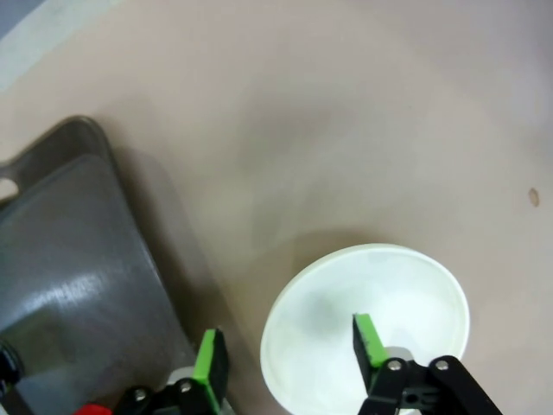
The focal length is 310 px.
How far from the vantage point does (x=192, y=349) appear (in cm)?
18.6

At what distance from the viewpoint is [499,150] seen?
187 millimetres

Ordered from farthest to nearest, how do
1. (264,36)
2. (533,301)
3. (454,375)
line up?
1. (533,301)
2. (264,36)
3. (454,375)

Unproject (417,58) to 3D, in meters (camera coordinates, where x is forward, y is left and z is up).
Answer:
(0.172, -0.097, 0.102)

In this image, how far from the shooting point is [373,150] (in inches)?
7.07

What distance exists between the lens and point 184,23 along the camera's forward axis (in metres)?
0.16

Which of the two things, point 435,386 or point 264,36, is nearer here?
point 435,386

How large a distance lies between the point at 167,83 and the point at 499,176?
238mm

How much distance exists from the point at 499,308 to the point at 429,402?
0.18 meters

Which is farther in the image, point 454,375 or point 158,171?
point 158,171

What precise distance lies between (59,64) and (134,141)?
0.08 m

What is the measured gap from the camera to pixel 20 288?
0.566 ft

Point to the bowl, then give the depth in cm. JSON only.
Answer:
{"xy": [315, 337], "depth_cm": 17.0}

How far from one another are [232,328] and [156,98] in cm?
14.8

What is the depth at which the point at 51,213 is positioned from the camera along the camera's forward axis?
0.17m

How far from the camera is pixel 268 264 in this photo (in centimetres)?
18.4

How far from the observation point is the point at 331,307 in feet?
0.56

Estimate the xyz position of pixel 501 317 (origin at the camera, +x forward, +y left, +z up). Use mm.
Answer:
(208, -200, -89)
